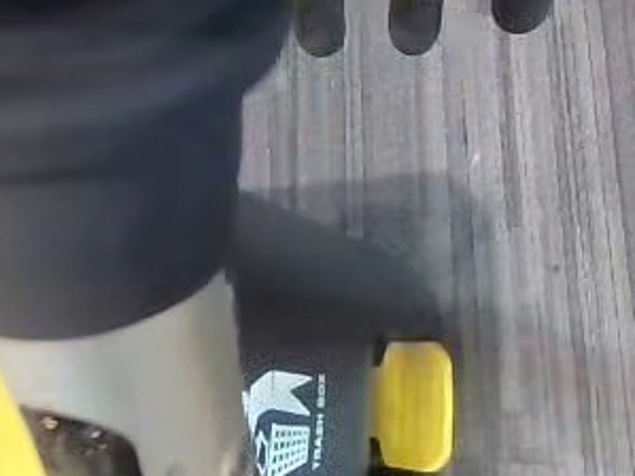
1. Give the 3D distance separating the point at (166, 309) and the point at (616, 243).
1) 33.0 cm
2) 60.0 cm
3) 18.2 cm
2) 60.0 cm
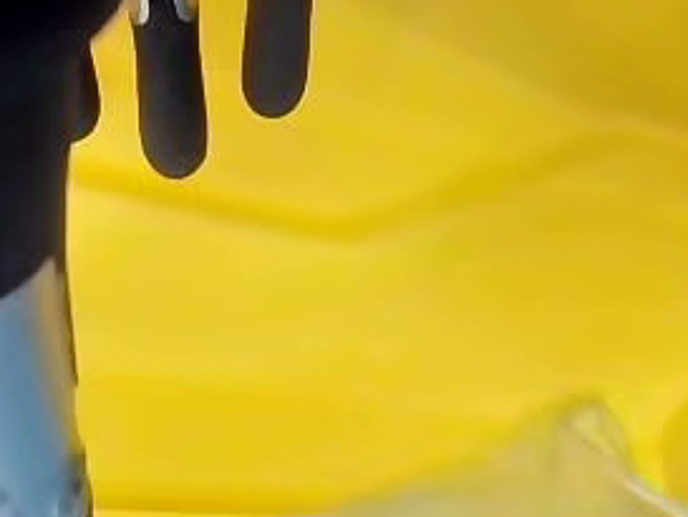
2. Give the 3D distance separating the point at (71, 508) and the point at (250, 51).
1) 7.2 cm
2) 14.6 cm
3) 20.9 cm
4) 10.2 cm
4) 10.2 cm
